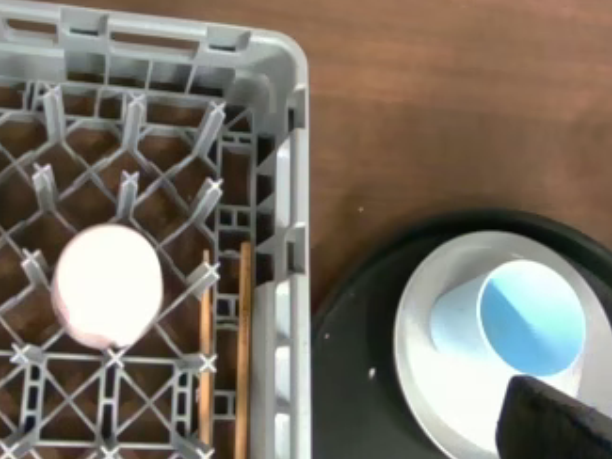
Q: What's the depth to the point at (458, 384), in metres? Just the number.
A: 0.498
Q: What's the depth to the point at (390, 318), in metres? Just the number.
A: 0.494
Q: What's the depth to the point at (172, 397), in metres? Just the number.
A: 0.414
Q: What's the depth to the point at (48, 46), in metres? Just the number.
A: 0.397
